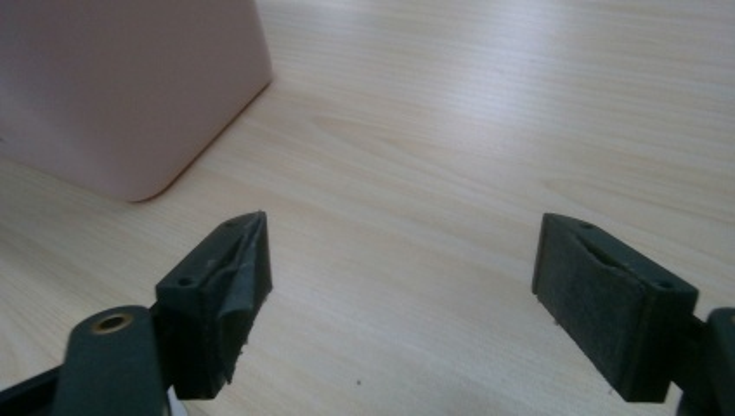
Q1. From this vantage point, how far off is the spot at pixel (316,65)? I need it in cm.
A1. About 29.9 cm.

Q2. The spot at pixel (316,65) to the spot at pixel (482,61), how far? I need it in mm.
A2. About 128 mm.

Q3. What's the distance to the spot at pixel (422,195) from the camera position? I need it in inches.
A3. About 8.0 in.

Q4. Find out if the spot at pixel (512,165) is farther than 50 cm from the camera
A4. Nope.

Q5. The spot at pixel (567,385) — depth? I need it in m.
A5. About 0.140 m.

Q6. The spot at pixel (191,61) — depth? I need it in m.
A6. About 0.208 m.

